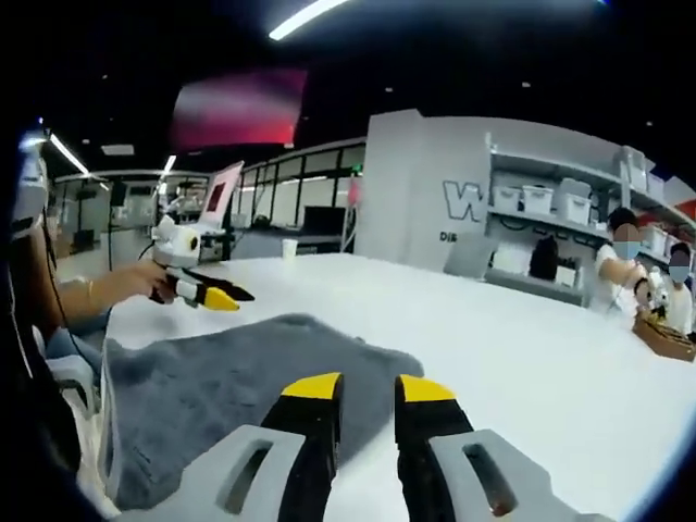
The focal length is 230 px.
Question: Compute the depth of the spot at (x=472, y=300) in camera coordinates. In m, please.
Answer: Approx. 0.658 metres.

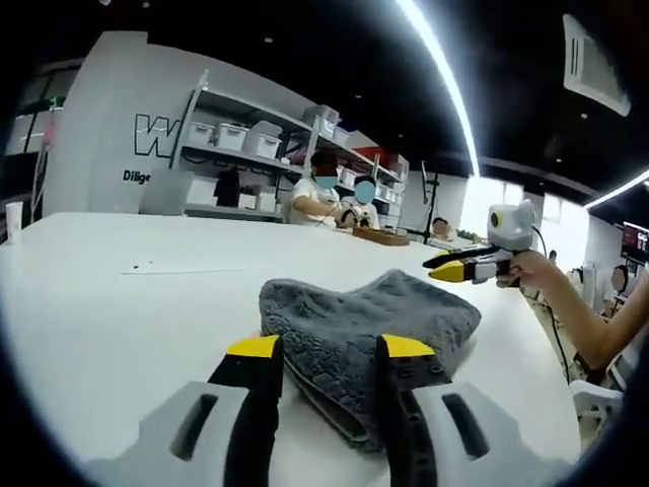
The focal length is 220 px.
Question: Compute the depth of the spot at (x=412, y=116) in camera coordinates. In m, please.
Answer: Approx. 3.256 metres.

